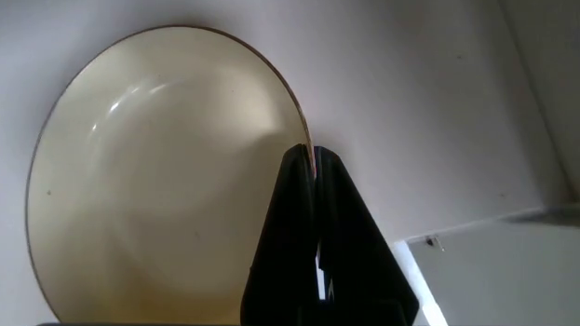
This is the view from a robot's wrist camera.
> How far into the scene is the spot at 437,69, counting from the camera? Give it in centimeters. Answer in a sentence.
The spot at 437,69 is at a depth of 16.1 cm.
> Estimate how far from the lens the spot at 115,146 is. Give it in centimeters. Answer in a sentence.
The spot at 115,146 has a depth from the camera of 17.6 cm.
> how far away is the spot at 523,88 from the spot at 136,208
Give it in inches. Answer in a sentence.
Going straight from the spot at 136,208 to the spot at 523,88 covers 8.8 in.
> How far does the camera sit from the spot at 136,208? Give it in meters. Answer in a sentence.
The depth of the spot at 136,208 is 0.177 m.
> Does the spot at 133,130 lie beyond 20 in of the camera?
nope
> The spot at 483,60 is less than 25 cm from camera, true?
yep
